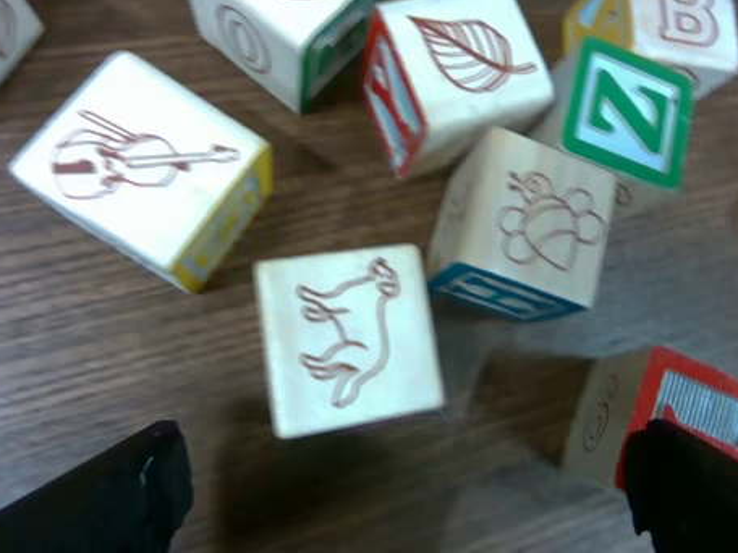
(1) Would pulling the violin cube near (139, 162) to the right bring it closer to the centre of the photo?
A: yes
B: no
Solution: A
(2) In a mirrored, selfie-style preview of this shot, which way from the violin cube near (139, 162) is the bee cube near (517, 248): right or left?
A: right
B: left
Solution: B
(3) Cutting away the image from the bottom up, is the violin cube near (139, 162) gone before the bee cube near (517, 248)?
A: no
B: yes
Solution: A
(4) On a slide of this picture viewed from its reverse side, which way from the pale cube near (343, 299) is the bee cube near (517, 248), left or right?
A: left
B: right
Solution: A
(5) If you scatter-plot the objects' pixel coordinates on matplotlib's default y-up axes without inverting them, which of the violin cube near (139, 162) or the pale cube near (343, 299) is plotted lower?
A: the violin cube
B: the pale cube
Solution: A
